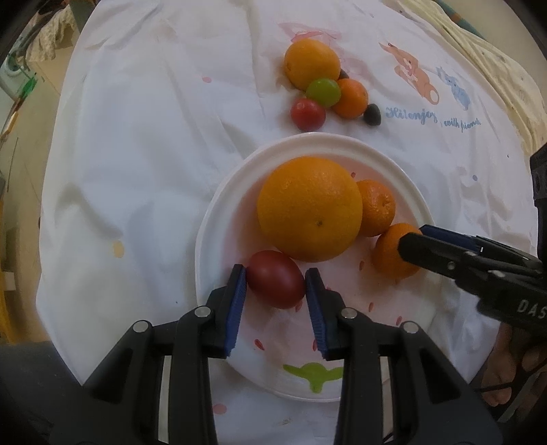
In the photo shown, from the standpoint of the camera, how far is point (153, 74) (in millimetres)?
141

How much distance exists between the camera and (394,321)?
0.467ft

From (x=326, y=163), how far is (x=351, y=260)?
0.270ft

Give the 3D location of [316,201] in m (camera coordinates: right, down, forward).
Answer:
(0.021, -0.009, 0.104)

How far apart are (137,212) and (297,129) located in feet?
0.473

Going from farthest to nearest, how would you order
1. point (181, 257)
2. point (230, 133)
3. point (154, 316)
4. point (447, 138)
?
point (447, 138)
point (230, 133)
point (181, 257)
point (154, 316)

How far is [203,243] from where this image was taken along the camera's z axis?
0.115 metres

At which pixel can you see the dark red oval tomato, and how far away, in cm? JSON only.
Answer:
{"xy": [275, 277], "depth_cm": 10.6}

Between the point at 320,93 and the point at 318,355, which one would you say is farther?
the point at 320,93

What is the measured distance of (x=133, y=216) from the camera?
11.0 centimetres

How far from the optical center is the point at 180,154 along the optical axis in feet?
0.453

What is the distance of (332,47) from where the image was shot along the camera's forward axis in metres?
0.208

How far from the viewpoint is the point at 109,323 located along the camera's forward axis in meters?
0.091

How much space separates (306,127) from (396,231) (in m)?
0.113

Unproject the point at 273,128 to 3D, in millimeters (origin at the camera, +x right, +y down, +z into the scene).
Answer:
(-1, -78, 168)

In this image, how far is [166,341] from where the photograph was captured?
0.202 ft

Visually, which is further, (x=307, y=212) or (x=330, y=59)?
(x=330, y=59)
